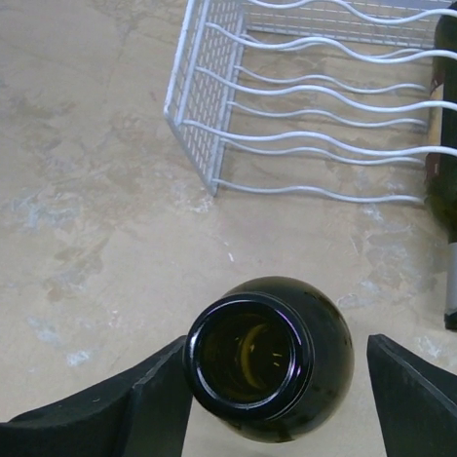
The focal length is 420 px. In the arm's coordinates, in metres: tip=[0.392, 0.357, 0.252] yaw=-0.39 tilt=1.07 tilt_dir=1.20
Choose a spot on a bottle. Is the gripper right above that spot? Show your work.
Bottle: at (291, 374)
Where the gripper would land: (282, 343)
Error right in the picture ≈ 0.005 m
Error up in the picture ≈ -0.011 m
Picture right, in the arm's axes = (cos(yaw), sin(yaw)) = (cos(-0.39), sin(-0.39)) = (0.925, -0.380)
Picture up, in the arm's axes = (-sin(yaw), cos(yaw)) = (0.380, 0.925)
Move = error right × picture right + error up × picture up = 0.005 × (0.925, -0.380) + (-0.011) × (0.380, 0.925) = (0.000, -0.012) m
Goal = tip + move = (0.392, 0.357) + (0.000, -0.012) = (0.392, 0.345) m
Distance to move = √(0.000² + (-0.012)²) = 0.012 m
Lined up (within 0.02 m)? 0.012 < 0.02, so yes
